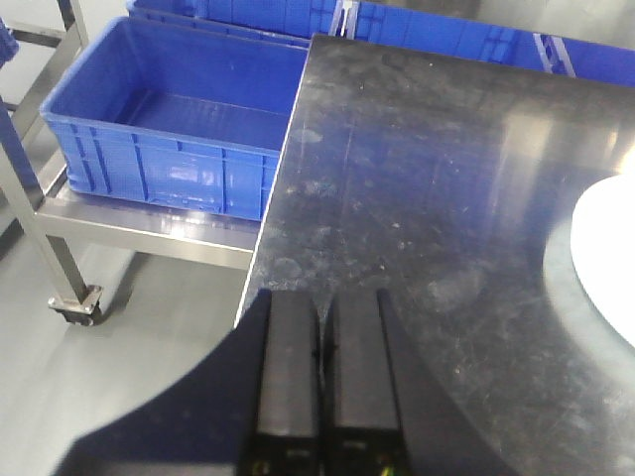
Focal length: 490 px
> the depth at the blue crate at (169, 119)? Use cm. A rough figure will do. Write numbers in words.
One hundred two centimetres.
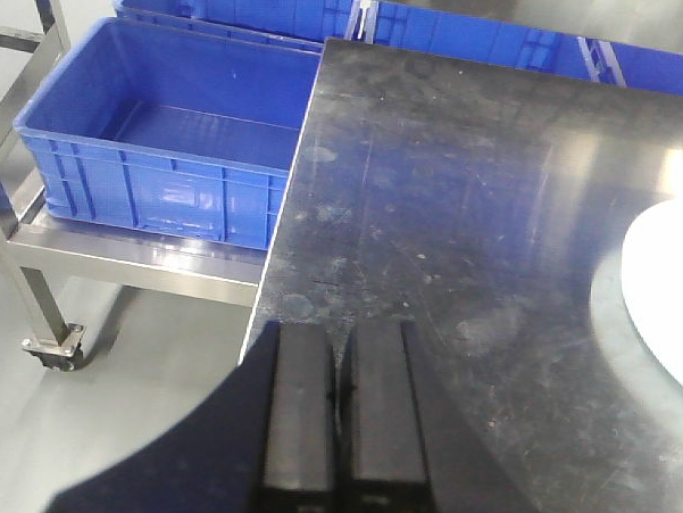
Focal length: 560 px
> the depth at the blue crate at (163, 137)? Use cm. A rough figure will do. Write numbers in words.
One hundred centimetres.
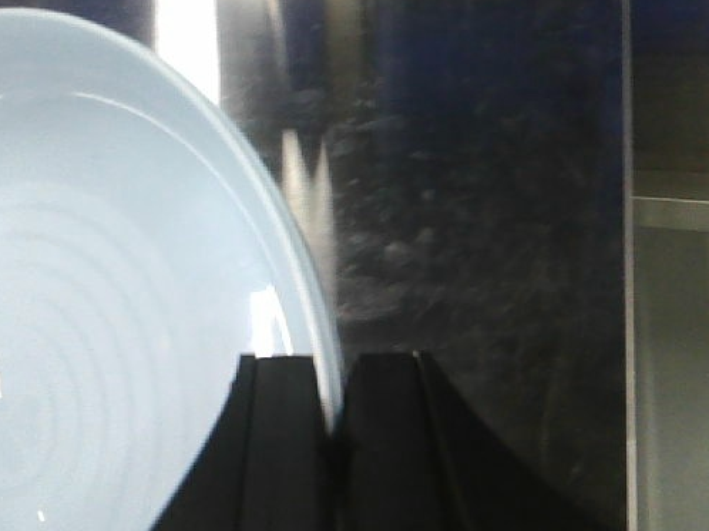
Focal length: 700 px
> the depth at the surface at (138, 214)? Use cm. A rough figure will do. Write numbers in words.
Sixteen centimetres.
